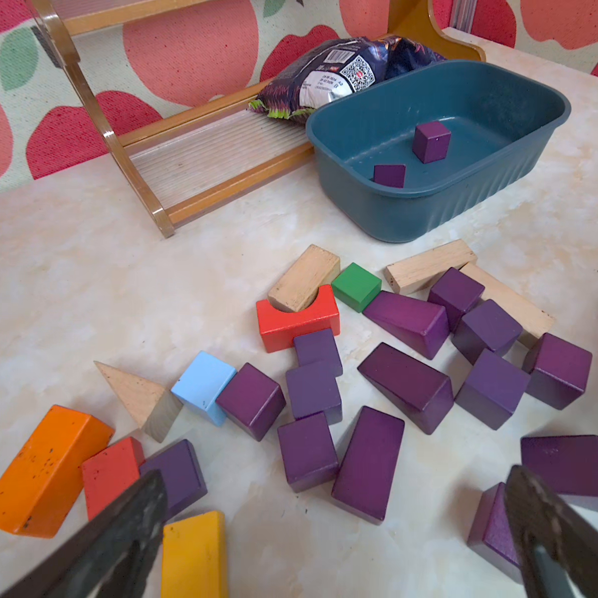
From this vantage point, how far off is the storage bin?
27.6 centimeters.

Wider than 1 centimeter? I mean the purple brick. (yes/no)
Yes.

What's the distance from my viewpoint to the purple brick?
21.7 centimeters.

Distance between the storage bin at (428, 207) and the purple brick at (407, 385) please
13.9 centimeters.

